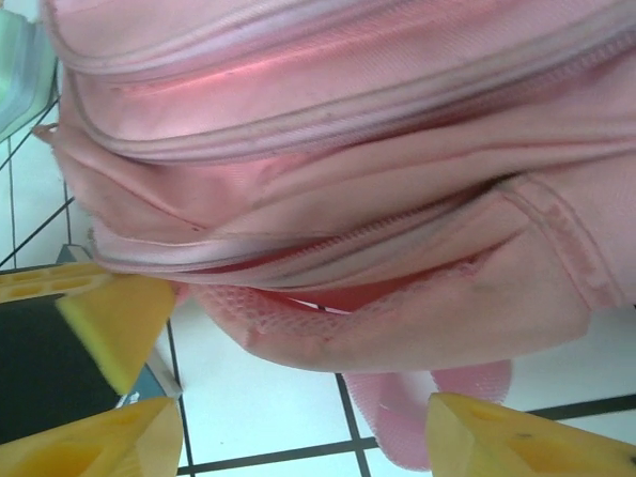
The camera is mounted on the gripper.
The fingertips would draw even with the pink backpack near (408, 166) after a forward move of 0.8 in.
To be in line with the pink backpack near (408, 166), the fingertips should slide 0.9 in to the right.
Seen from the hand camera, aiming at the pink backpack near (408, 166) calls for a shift up.
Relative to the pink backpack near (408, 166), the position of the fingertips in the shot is lower.
